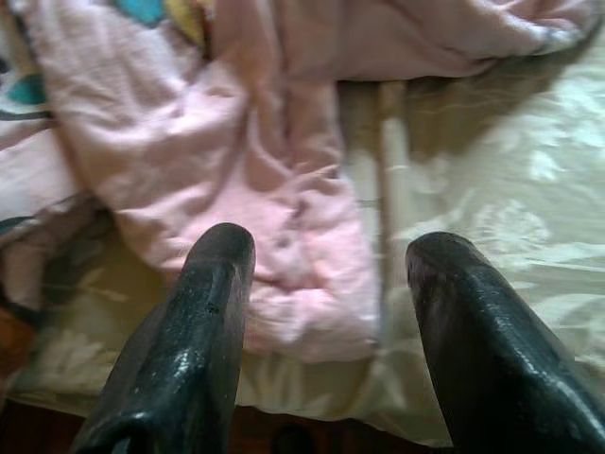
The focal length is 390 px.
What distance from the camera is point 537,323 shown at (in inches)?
2.44

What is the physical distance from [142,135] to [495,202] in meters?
0.269

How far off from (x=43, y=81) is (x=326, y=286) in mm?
229

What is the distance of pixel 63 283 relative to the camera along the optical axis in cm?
28.0

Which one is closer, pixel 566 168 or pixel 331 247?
pixel 331 247

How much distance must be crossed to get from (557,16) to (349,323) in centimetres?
33.7

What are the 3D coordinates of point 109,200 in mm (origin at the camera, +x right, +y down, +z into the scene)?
(-123, -15, 239)

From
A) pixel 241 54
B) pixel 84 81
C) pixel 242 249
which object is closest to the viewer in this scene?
pixel 242 249

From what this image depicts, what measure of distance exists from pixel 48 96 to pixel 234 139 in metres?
0.118

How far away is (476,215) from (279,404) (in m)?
0.216

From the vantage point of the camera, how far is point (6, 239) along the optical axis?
0.232 metres

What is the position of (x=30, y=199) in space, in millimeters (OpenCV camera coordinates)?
(-170, -16, 236)

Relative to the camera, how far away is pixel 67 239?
270 millimetres

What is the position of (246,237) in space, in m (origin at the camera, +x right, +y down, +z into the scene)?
(-0.015, 0.003, 0.098)

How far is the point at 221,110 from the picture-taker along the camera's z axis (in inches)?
10.32

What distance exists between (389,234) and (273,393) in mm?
150

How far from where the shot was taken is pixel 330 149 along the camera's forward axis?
288mm

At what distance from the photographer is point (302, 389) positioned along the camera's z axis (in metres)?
0.289

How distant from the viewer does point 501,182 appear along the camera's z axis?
12.47 inches

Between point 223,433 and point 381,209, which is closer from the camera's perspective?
point 223,433

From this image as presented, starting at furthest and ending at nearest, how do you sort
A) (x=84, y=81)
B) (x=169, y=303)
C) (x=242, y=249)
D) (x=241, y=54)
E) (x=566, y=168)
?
1. (x=566, y=168)
2. (x=241, y=54)
3. (x=84, y=81)
4. (x=242, y=249)
5. (x=169, y=303)

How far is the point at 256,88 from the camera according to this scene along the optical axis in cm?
26.8

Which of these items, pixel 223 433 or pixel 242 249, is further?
pixel 242 249
